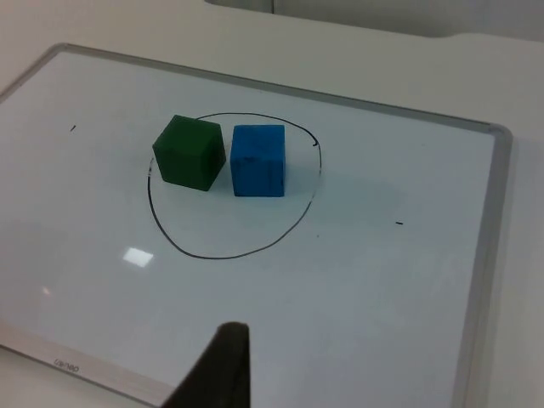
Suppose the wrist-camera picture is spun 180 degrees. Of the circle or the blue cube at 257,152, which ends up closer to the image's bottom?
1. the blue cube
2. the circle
1
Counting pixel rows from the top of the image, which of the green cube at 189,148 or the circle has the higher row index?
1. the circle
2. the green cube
1
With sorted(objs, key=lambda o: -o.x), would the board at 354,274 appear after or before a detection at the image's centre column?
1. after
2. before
2
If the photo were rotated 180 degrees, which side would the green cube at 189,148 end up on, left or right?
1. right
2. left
1
